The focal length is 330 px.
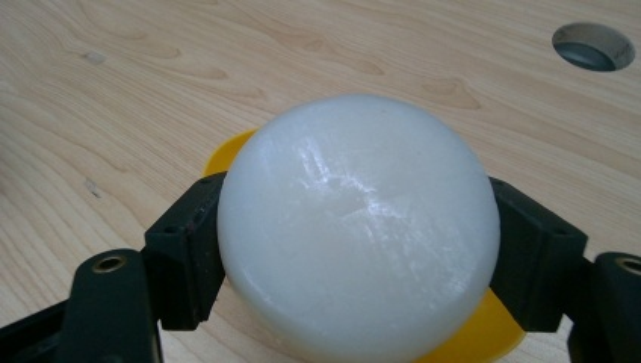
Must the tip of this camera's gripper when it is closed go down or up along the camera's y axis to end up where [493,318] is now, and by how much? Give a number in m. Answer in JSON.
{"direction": "down", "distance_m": 0.035}

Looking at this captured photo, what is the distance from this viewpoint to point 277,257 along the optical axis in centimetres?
7.0

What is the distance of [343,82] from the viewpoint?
0.228 metres

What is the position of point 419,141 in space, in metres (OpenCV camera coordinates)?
(0.024, -0.010, 0.079)

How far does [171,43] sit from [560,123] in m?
0.284

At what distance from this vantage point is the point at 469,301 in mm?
69

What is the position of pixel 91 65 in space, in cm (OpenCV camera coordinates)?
(-18.0, -9.2, 25.7)

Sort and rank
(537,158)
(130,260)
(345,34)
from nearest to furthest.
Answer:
1. (130,260)
2. (537,158)
3. (345,34)

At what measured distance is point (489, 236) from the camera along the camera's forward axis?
74 mm

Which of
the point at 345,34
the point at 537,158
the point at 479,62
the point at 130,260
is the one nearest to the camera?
the point at 130,260

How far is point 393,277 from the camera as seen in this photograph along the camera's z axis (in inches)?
2.65

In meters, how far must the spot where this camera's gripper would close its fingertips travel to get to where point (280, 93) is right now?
0.139

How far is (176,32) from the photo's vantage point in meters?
0.269

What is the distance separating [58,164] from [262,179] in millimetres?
209

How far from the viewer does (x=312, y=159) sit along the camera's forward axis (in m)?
0.076

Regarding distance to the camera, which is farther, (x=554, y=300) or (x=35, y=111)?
(x=35, y=111)

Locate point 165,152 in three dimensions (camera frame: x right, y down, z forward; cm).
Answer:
(-9.9, -2.0, 21.0)

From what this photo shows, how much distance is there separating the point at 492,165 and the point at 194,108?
0.638 feet

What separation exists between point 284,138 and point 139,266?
0.136ft

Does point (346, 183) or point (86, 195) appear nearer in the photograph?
point (346, 183)

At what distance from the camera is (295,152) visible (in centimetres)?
7.8

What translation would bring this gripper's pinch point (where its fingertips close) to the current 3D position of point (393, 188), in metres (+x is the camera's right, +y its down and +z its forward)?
(0.008, -0.007, -0.039)

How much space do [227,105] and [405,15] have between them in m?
0.157

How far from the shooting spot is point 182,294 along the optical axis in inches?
2.76

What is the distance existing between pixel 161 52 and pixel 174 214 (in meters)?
0.233

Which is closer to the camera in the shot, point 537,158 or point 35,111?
point 537,158

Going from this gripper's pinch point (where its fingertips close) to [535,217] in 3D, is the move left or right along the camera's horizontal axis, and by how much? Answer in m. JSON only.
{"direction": "right", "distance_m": 0.040}
